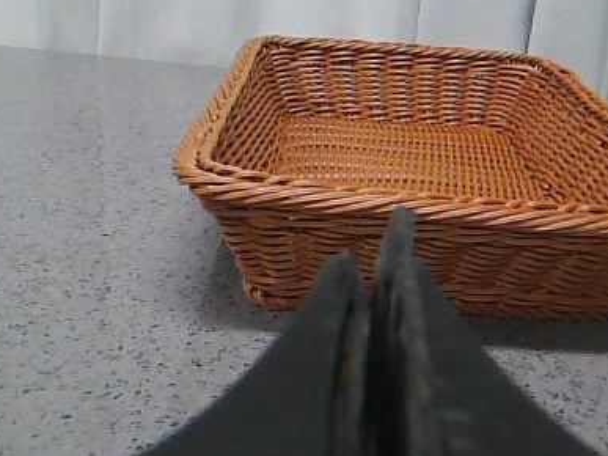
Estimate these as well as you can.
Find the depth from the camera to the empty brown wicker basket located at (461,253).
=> 0.312 meters.
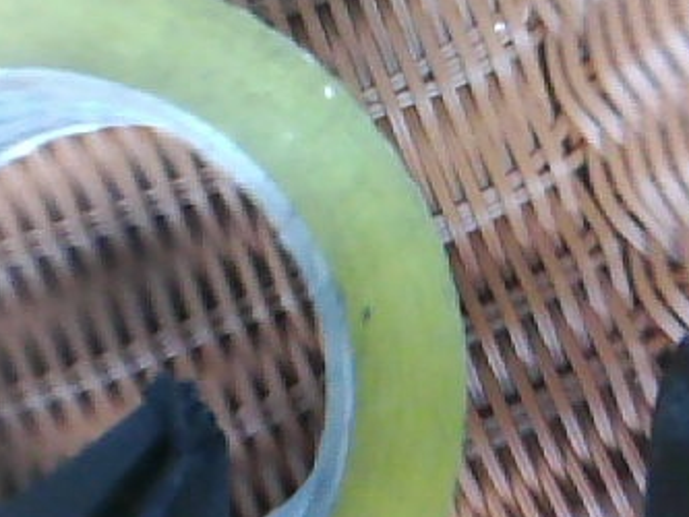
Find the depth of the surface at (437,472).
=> 0.132 meters.
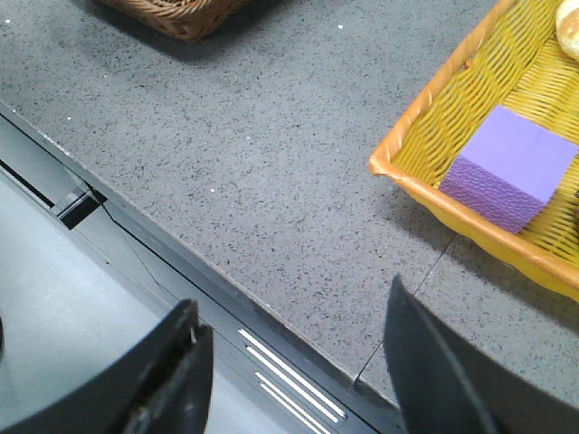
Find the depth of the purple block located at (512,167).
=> 0.285 meters.
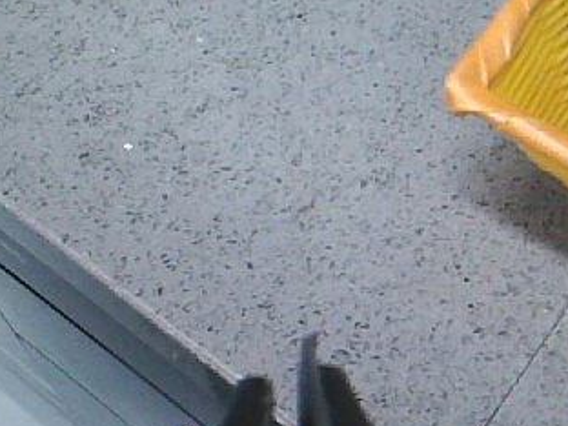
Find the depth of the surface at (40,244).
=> 0.358 meters.
